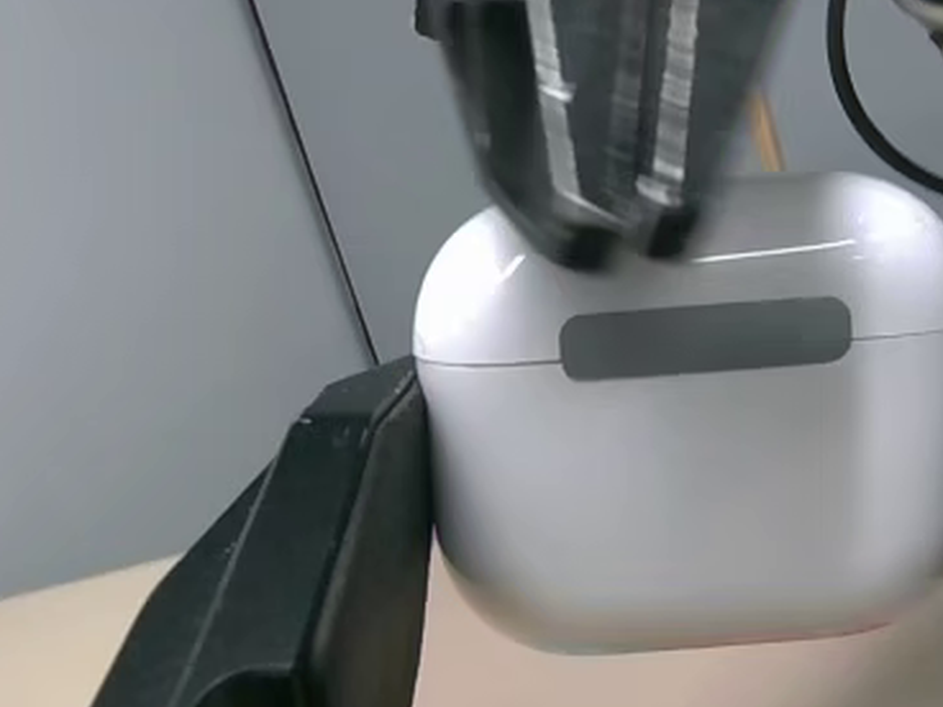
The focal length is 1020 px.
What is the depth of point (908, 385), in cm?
8.5
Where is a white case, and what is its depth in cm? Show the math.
Position in the image: (708, 449)
Opposite edges: (688, 256), (724, 641)
Apparent size = √((724 − 688)² + (641 − 256)²) = 387 px
Actual size ≈ 3.5 cm
Depth = focal length × actual size / apparent size = 1020 × 3.5 / 387 = 9.2 cm
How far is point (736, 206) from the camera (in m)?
0.09
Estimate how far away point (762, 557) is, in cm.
8.9
